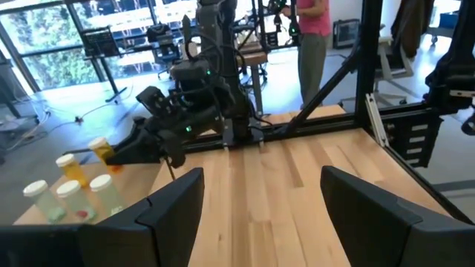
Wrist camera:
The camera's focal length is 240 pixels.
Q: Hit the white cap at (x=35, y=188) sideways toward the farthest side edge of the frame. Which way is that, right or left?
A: Right.
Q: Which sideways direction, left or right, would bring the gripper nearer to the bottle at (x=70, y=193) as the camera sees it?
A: Left.
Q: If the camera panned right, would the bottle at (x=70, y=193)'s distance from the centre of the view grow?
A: Yes.
